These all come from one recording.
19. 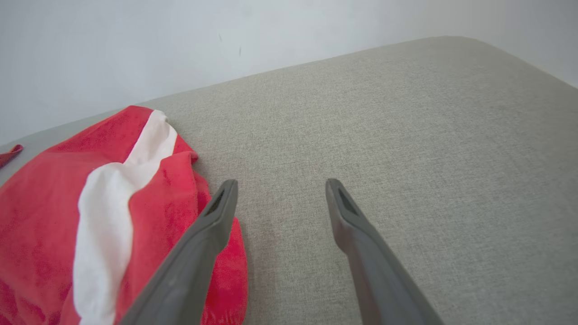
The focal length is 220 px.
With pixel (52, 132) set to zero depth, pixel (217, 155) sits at -16.0 cm.
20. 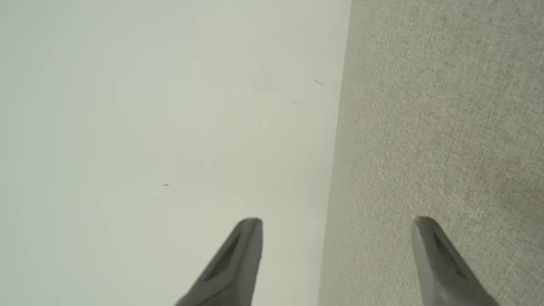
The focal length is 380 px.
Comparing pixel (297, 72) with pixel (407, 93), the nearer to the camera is pixel (407, 93).
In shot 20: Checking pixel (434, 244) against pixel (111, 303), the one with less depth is pixel (434, 244).
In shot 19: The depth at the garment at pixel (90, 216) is 11.2 cm.
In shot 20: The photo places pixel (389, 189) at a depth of 22.2 cm.
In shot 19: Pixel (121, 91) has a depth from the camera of 53.8 cm.
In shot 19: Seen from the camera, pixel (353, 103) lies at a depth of 24.0 cm.
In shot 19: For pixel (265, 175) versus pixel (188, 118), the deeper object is pixel (188, 118).
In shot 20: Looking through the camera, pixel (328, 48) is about 55.5 cm away.
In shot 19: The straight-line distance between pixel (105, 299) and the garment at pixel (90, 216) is 4.4 cm.
